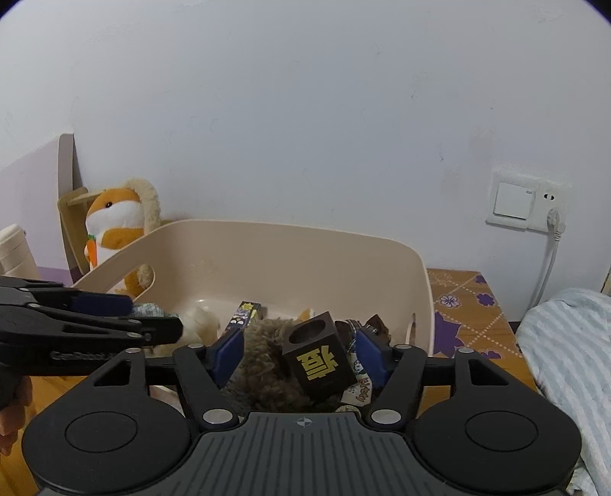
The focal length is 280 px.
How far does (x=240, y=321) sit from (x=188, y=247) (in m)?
0.118

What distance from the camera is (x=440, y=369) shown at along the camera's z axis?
0.275 feet

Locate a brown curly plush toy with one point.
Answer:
(260, 366)

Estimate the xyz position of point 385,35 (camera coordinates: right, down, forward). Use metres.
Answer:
(0.109, -0.315, 0.277)

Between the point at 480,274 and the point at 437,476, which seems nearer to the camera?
the point at 437,476

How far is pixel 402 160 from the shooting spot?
0.369 m

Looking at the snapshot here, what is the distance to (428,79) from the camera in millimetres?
301

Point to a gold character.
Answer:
(319,359)

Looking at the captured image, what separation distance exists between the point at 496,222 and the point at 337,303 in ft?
0.991

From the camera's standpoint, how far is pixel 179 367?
78mm

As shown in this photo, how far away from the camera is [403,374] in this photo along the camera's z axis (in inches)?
3.05

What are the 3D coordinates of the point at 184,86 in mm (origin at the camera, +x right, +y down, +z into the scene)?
(-190, -288, 353)

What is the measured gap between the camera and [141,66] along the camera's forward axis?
0.334 metres

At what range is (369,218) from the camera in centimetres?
42.2

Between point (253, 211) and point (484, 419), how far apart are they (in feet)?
1.434

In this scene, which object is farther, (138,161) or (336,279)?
(138,161)

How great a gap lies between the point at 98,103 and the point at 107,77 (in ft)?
0.184

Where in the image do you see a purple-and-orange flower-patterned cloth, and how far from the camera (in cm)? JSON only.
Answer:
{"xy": [466, 305], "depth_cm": 35.3}

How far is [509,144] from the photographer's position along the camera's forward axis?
31.6 centimetres

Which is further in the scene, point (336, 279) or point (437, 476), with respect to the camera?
point (336, 279)
